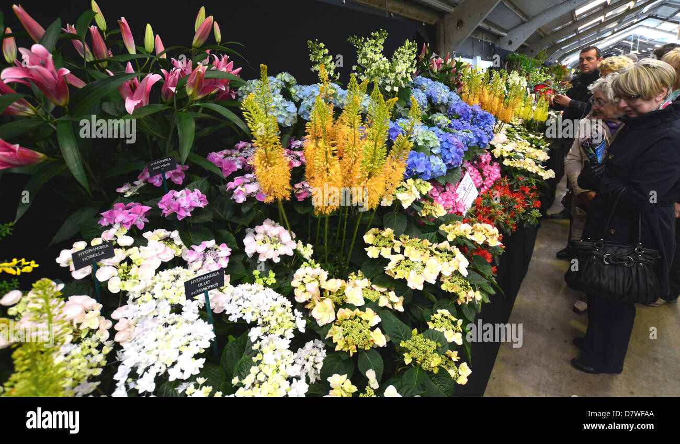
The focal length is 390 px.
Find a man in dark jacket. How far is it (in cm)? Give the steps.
Pixel: (573, 115)
Opposite edges: (558, 256), (585, 48)
Size in pixels = √((585 - 558)² + (256 - 48)²) = 210 px
Real size ≈ 168.3 cm
Distance = focal length × real size / size in pixels = 390 × 168.3 / 210 = 312.6 cm
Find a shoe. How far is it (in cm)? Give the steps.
Pixel: (587, 368)
Opposite edges: (571, 363), (618, 374)
Size in pixels = √((618 - 571)² + (374 - 363)²) = 48 px
Real size ≈ 27.0 cm
Distance = focal length × real size / size in pixels = 390 × 27.0 / 48 = 219.4 cm
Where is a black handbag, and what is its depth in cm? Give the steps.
Pixel: (614, 267)
Opposite edges: (574, 255), (657, 279)
Size in pixels = √((657 - 574)² + (279 - 255)²) = 86 px
Real size ≈ 39.3 cm
Distance = focal length × real size / size in pixels = 390 × 39.3 / 86 = 178.2 cm
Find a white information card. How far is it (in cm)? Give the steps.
Pixel: (467, 191)
Opposite edges: (466, 171), (466, 212)
Size in pixels = 212 - 171 = 41 px
Real size ≈ 20.7 cm
Distance = focal length × real size / size in pixels = 390 × 20.7 / 41 = 196.9 cm
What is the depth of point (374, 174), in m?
1.173
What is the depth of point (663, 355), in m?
2.264
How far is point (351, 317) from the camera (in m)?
1.256
